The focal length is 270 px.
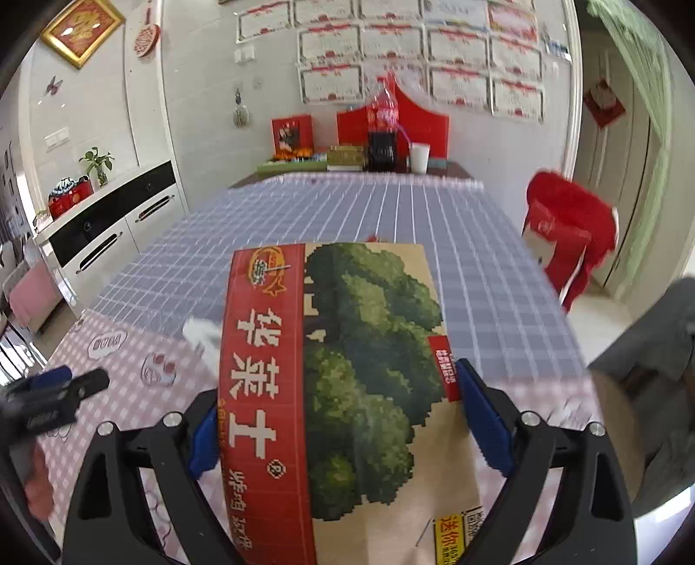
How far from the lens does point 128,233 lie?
0.970 meters

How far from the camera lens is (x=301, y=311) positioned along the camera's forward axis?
10.4cm

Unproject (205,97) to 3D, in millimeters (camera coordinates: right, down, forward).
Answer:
(-746, -1002, 957)

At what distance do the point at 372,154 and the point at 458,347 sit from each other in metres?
0.752

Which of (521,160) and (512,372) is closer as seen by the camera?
(512,372)

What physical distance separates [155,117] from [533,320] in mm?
1873

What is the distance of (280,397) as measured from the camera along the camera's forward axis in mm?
85

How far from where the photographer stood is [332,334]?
0.329 ft

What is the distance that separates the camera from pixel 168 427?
60 mm

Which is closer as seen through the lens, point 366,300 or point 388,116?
point 366,300

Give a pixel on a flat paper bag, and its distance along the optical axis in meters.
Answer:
(348, 392), 0.089 meters

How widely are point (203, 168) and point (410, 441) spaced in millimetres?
1608

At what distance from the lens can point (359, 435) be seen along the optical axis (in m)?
0.081

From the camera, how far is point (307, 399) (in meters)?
0.086

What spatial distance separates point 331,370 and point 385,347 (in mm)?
23

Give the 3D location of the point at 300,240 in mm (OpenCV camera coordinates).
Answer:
(-87, -89, 461)

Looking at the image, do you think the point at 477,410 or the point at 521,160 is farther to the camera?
the point at 521,160

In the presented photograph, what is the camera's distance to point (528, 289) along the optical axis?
0.326 metres
